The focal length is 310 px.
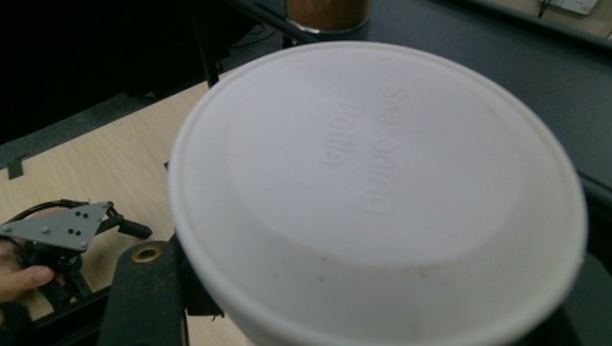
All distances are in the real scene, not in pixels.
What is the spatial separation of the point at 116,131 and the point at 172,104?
0.120 metres

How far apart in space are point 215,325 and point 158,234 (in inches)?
6.44

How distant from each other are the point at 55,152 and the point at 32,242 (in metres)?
0.286

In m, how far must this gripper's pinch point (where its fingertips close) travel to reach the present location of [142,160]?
0.526

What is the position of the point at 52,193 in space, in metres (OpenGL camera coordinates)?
(-0.403, -0.034, -0.497)

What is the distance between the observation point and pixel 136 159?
0.551 metres

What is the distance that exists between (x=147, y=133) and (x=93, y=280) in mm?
284

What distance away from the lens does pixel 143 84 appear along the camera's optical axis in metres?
1.229

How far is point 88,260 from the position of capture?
431 mm

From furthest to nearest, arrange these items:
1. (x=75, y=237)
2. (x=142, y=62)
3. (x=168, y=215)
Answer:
(x=142, y=62) → (x=168, y=215) → (x=75, y=237)

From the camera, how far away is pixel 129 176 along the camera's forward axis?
0.525 meters

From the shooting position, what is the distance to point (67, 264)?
13.85 inches

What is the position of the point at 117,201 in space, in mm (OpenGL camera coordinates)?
(-296, -45, -492)

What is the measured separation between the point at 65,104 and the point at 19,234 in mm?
976

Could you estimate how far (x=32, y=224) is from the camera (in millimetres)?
340

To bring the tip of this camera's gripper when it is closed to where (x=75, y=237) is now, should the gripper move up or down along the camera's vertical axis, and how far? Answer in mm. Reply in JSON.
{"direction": "down", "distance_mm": 64}

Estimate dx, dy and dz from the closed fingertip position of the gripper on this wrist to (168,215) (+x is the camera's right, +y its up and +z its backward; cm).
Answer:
(-21.8, -5.9, -36.5)

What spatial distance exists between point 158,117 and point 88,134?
12.5 centimetres

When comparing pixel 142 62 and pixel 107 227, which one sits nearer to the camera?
pixel 107 227

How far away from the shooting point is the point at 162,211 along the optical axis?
482 millimetres

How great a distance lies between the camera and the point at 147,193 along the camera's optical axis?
50.3 cm

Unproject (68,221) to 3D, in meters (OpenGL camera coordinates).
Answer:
(-0.265, -0.055, -0.349)

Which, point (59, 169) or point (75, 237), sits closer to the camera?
point (75, 237)

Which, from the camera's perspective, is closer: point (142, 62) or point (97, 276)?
point (97, 276)

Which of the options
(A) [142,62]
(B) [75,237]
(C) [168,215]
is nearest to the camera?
(B) [75,237]

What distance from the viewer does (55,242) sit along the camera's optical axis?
33.4 cm
